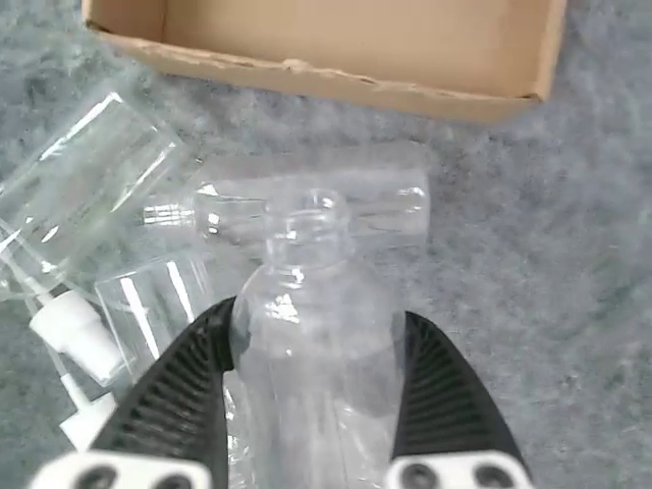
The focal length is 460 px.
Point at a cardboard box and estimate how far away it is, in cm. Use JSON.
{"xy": [470, 60], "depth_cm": 20.4}
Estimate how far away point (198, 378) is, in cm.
10.2
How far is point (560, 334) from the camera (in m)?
0.209
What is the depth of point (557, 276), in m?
0.208
